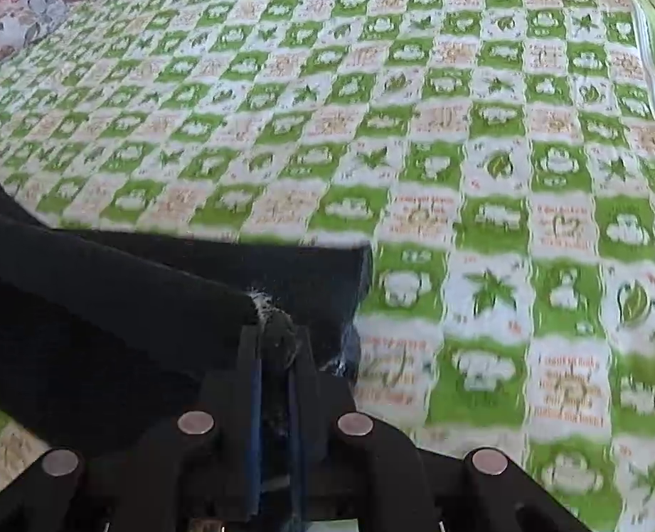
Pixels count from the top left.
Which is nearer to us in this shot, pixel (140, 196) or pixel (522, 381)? The nearer one is pixel (522, 381).
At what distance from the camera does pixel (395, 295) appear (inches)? 8 in from the camera.
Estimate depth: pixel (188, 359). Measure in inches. 5 in.
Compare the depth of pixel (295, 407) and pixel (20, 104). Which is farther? Pixel (20, 104) sits farther back.
